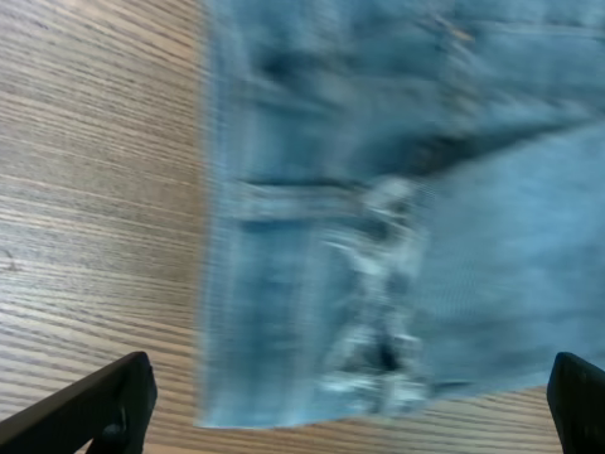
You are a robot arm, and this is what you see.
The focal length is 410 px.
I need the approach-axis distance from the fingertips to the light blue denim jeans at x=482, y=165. 14.8 cm.
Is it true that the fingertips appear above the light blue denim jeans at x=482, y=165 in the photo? No.
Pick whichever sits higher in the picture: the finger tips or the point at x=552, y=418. The finger tips.
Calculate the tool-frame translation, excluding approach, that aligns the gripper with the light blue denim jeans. Right by 7.1 cm / up by 0.3 cm.
